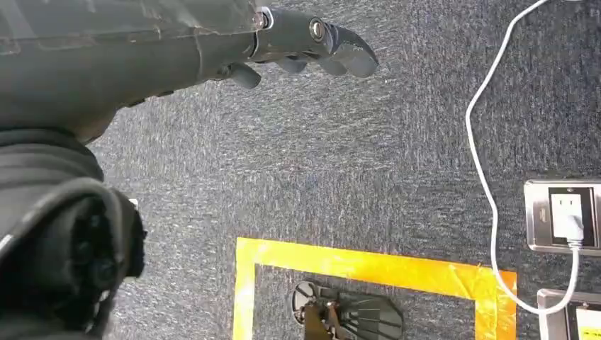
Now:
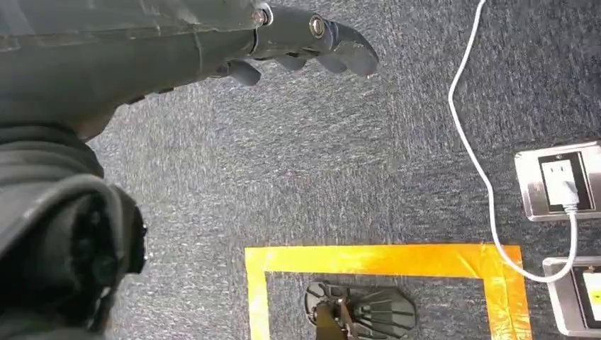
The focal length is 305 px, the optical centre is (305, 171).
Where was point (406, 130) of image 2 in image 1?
[417, 141]
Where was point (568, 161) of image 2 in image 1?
[579, 196]
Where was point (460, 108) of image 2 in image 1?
[476, 127]
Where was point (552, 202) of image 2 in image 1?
[556, 234]
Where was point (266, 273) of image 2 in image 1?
[256, 265]
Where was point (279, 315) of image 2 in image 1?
[264, 308]
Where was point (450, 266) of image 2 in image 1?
[443, 284]
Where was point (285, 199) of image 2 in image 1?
[285, 194]
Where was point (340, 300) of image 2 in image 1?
[329, 303]
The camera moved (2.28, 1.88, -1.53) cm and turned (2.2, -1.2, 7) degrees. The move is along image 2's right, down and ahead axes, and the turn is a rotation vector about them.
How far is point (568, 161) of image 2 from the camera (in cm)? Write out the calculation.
In image 1: (579, 196)
Lens distortion: small
Without the rotation = (579, 196) rotated by (-2.2, 1.2, -7) degrees = (593, 174)
Disparity in x = 593 − 568 = 25 px
Pixels from centre = 593 − 305 = 288 px
Depth = (focal length × move right − pixels from centre × move ahead) / disparity = (305 × 2.28 − 288 × (-1.53)) / 25 = (695.4 − (-440.64)) / 25 = 1136.04 / 25 = 45.4 cm
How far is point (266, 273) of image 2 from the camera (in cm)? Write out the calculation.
In image 1: (256, 265)
Lens distortion: small
Without the rotation = (256, 265) rotated by (-2.2, 1.2, -7) degrees = (275, 283)
Disparity in y = 283 − 273 = 10 px
Pixels from centre = 283 − 171 = 112 px
Depth = (focal length × move down − pixels from centre × move ahead) / disparity = (305 × 1.88 − 112 × (-1.53)) / 10 = (573.4 − (-171.36)) / 10 = 744.76 / 10 = 74.5 cm
